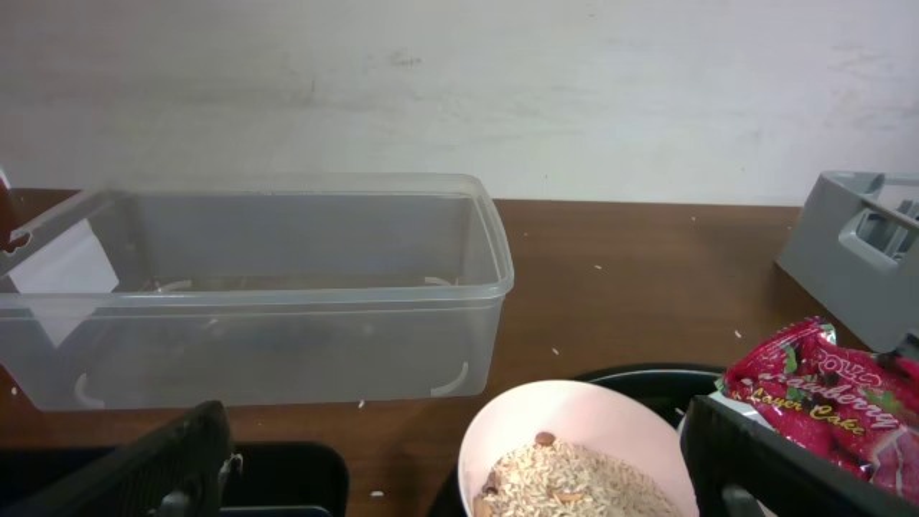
Prompt: find the forward offset of the red wrapper at column 830, row 394 from the fingertips along the gripper's axis
Response: Around 7.1 cm forward.

Prompt: hmm, the red wrapper at column 830, row 394... left of my hand or right?
Response: Hmm, right.

